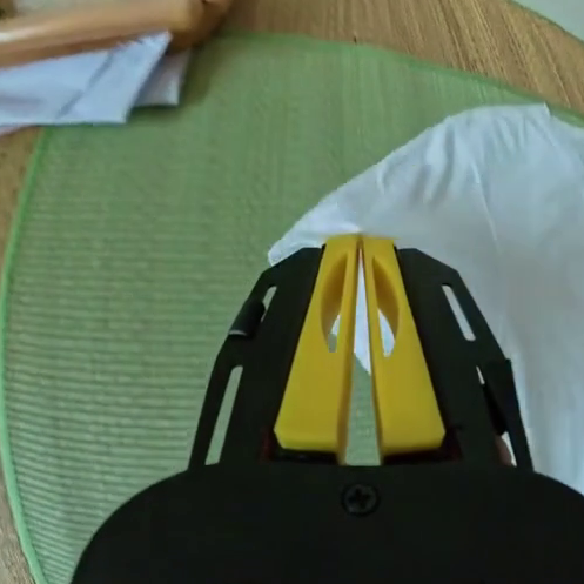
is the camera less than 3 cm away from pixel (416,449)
No
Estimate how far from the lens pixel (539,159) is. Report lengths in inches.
10.8 in
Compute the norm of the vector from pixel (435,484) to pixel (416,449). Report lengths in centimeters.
1.3 cm
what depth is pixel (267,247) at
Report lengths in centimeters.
23.5 cm
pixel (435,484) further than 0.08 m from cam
No
